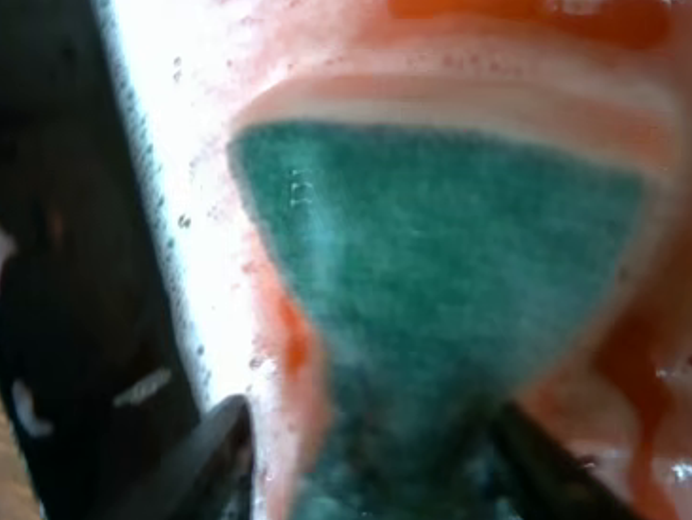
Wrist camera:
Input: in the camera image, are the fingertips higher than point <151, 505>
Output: yes
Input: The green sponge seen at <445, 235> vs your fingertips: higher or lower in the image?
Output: higher
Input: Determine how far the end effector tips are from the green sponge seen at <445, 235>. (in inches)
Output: 1.5
